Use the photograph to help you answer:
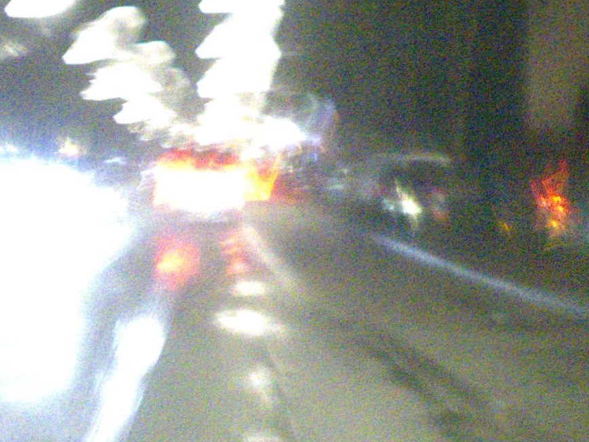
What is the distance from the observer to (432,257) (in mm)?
49801

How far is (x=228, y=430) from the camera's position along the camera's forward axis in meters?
12.7

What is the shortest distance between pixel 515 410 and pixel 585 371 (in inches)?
89.7

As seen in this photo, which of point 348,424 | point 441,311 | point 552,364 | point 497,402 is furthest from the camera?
point 441,311

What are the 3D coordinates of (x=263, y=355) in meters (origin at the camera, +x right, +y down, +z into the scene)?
(-0.23, 1.00, 17.58)

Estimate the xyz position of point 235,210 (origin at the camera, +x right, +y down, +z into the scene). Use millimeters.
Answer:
(-1452, -270, 57785)

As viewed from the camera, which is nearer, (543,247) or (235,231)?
(543,247)

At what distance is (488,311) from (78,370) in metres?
7.20

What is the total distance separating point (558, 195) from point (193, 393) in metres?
28.9

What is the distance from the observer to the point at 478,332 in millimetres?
19861

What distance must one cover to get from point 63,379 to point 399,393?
2439 millimetres

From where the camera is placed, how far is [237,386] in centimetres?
1515

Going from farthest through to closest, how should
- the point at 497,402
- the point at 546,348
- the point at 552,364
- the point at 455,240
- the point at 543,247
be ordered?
1. the point at 455,240
2. the point at 543,247
3. the point at 546,348
4. the point at 552,364
5. the point at 497,402

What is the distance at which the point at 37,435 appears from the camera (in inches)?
483

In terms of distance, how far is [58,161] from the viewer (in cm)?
6305

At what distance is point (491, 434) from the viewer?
12.7 metres

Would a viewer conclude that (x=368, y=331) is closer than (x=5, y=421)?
No

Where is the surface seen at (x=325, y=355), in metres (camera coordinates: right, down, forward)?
(0.24, 1.00, 17.56)

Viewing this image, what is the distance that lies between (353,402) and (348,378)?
1.54m

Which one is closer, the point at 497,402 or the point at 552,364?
the point at 497,402

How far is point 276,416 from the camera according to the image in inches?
528

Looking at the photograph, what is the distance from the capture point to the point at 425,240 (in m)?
50.0

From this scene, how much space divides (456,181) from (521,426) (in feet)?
128
